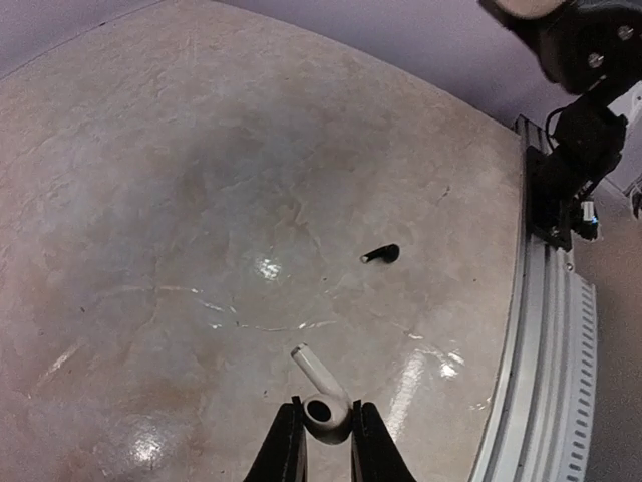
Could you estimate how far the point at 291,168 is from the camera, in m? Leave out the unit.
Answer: 0.331
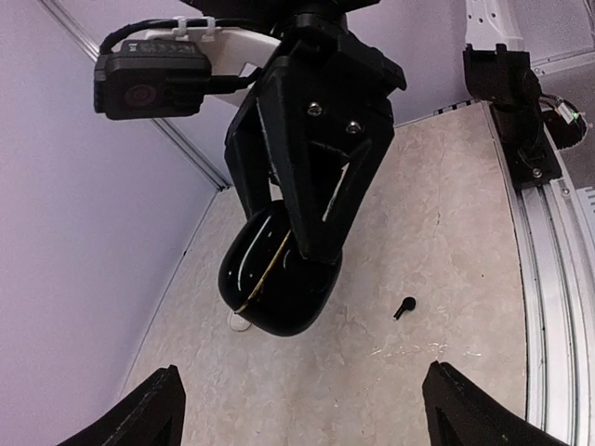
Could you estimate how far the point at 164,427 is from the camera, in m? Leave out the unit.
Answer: 0.080
